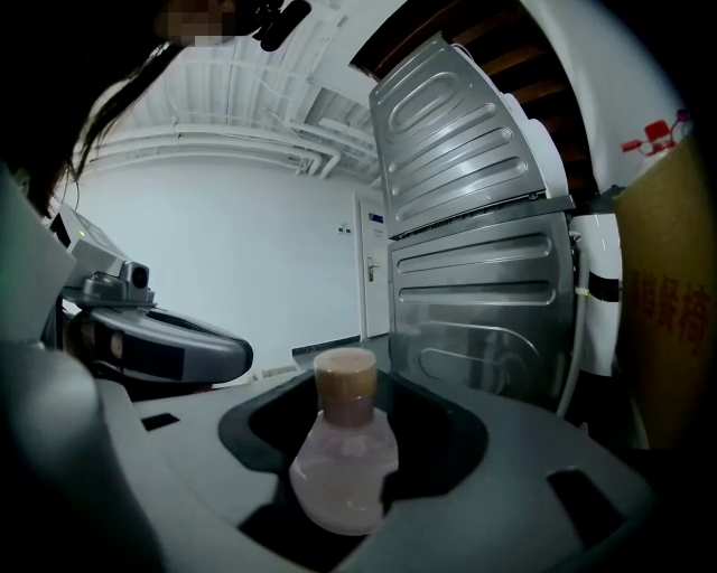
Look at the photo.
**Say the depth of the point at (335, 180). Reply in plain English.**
The distance from the camera to the point at (335, 180) is 2.067 metres.

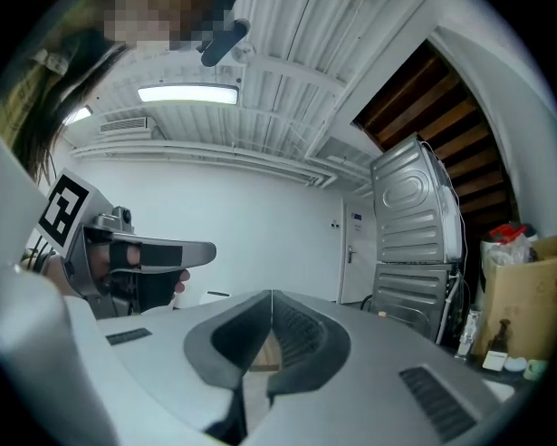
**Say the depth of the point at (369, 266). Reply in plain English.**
The distance from the camera to the point at (369, 266) is 2.445 metres.

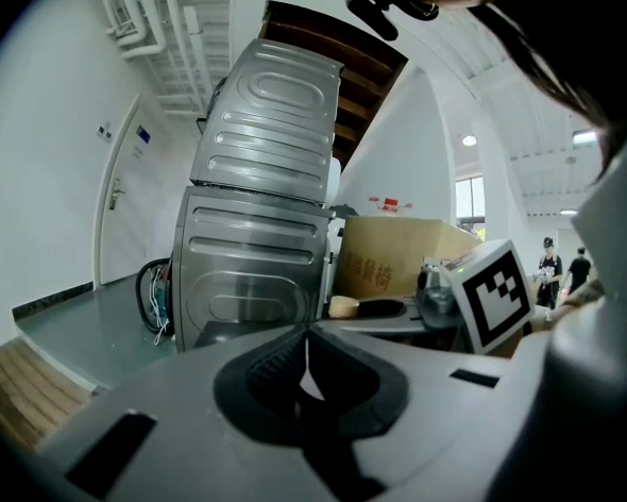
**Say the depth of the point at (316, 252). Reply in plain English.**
The distance from the camera to the point at (316, 252) is 0.563 metres.

